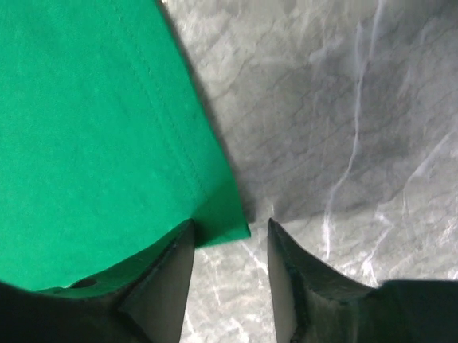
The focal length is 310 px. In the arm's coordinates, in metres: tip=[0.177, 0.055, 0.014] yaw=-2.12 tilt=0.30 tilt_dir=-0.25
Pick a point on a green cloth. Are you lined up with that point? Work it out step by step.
Green cloth: at (101, 153)
Where the gripper would land: (232, 218)
Gap right in the picture ≈ -0.059 m
Gap up in the picture ≈ 0.034 m
Picture right, in the arm's axes = (cos(yaw), sin(yaw)) = (cos(-2.12), sin(-2.12)) = (-0.522, -0.853)
Picture up, in the arm's axes = (-sin(yaw), cos(yaw)) = (0.853, -0.522)
Move = gap right × picture right + gap up × picture up = -0.059 × (-0.522, -0.853) + 0.034 × (0.853, -0.522) = (0.060, 0.033) m
Goal = tip + move = (0.177, 0.055) + (0.060, 0.033) = (0.237, 0.088) m
Length of the move = √(0.060² + 0.033²) = 0.068 m
Lined up (within 0.02 m)? 0.068 ≥ 0.02, so no
